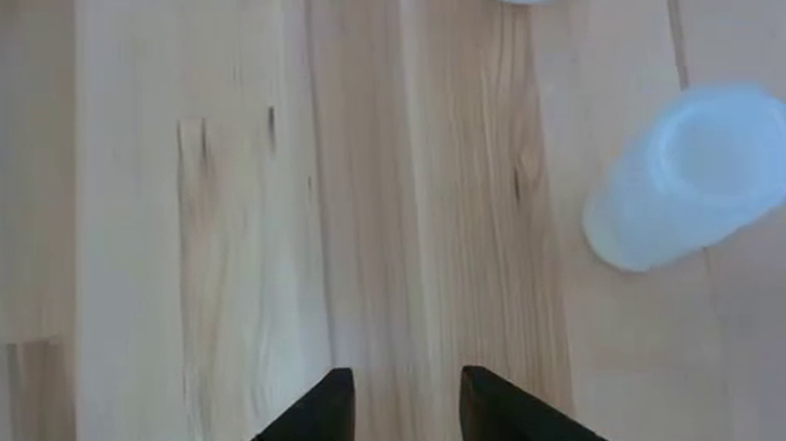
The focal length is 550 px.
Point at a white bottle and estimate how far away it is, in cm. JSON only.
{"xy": [708, 172], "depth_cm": 11.5}
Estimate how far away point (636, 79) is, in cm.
17.8
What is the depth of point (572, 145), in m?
0.18
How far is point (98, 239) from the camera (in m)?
0.21
